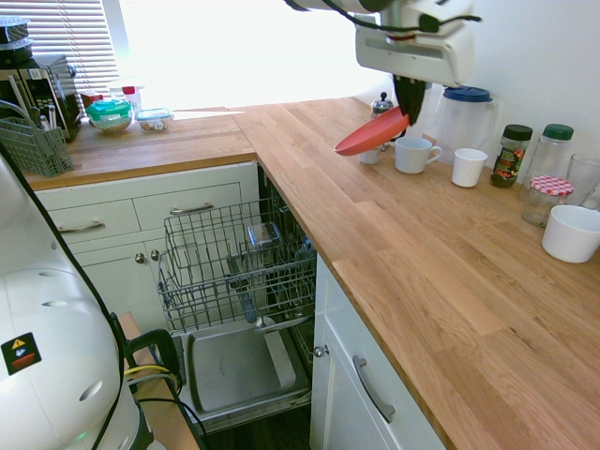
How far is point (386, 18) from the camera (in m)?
0.512
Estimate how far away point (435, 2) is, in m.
0.485
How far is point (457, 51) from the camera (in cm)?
49.0
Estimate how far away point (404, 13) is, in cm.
49.2
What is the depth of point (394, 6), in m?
0.493
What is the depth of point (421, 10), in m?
0.482
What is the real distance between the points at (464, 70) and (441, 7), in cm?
9.0
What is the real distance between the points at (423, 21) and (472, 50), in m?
0.084
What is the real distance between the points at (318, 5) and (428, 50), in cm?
17.4
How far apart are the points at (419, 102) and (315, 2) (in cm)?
25.4
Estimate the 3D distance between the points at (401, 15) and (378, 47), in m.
0.094
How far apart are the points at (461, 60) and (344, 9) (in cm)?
17.8
